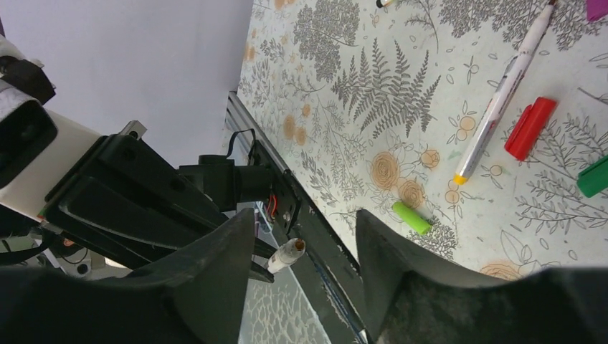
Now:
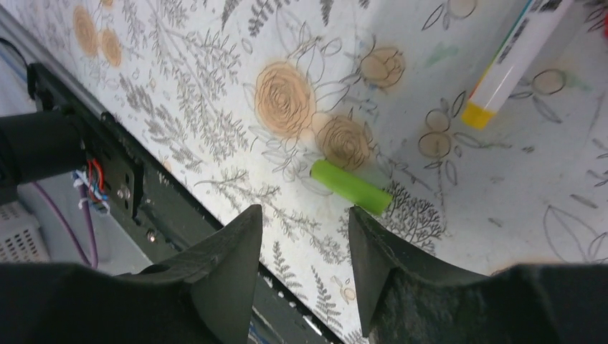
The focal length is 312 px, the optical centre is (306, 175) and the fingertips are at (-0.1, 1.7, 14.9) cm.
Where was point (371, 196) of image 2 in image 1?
[422, 223]
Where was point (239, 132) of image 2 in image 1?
[360, 185]
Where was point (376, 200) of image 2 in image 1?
[425, 225]
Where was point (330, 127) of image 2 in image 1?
[405, 185]
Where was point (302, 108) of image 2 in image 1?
[393, 175]
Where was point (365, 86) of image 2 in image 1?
[422, 166]
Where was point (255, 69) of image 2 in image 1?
[373, 154]
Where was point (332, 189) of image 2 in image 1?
[403, 219]
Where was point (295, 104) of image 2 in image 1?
[390, 173]
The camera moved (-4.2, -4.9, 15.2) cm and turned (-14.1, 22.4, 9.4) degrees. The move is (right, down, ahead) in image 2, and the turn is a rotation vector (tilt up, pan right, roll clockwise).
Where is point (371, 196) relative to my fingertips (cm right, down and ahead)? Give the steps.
Same point in image 1: (422, 223)
Lens distortion: small
Corrected for the turn = (422, 223) rotated by (14.1, -22.4, -9.4) degrees = (295, 136)
Parallax in x = 295 - 371 = -76 px
Pixels from centre = 295 - 306 = -11 px
Depth = (focal length * move right - pixels from centre * move ahead) / parallax = (312 * (-4.2) - (-11) * 15.2) / (-76) = (-1310.4 - (-167.2)) / (-76) = -1143.2 / (-76) = 15.0 cm
Right of the camera = (x - centre x) * depth / focal length = (371 - 306) * 15.0 / 312 = 3.1 cm
Down from the camera = (y - centre y) * depth / focal length = (196 - 175) * 15.0 / 312 = 1.0 cm
Offset = (right, down, depth) - fingertips = (3.1, 1.0, 15.0) - (-0.1, 1.7, 14.9) = (3.2, -0.7, 0.1) cm
Would closing now pinch that exact spot? maybe
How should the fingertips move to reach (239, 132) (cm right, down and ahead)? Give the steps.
Same point in image 1: (360, 185)
Lens distortion: small
Corrected for the turn = (360, 185) rotated by (14.1, -22.4, -9.4) degrees = (230, 107)
Parallax in y = 107 - 132 = -25 px
Pixels from centre = 107 - 175 = -68 px
Depth = (focal length * move down - pixels from centre * move ahead) / parallax = (312 * (-4.9) - (-68) * 15.2) / (-25) = (-1528.8 - (-1033.6)) / (-25) = -495.2 / (-25) = 19.8 cm
Right of the camera = (x - centre x) * depth / focal length = (239 - 306) * 19.8 / 312 = -4.3 cm
Down from the camera = (y - centre y) * depth / focal length = (132 - 175) * 19.8 / 312 = -2.7 cm
Offset = (right, down, depth) - fingertips = (-4.3, -2.7, 19.8) - (-0.1, 1.7, 14.9) = (-4.2, -4.4, 4.9) cm
Would closing now pinch that exact spot? no
